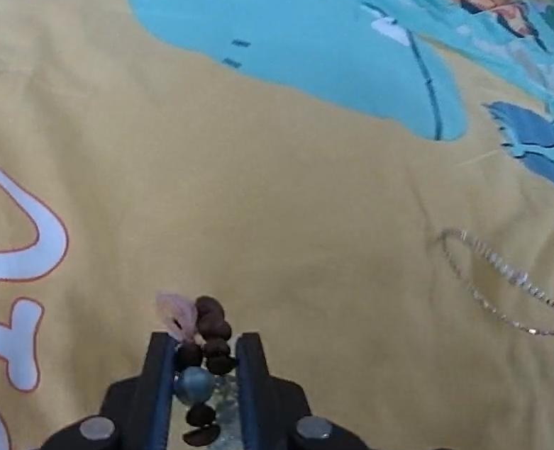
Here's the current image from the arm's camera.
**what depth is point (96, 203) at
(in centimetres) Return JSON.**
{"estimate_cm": 19.6}

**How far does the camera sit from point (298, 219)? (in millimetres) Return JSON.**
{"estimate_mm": 229}

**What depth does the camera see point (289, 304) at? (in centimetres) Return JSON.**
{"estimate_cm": 20.0}

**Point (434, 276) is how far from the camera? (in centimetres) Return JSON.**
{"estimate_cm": 23.8}

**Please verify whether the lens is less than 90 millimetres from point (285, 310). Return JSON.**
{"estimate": false}

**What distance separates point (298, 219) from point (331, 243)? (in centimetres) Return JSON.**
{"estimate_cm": 2.1}

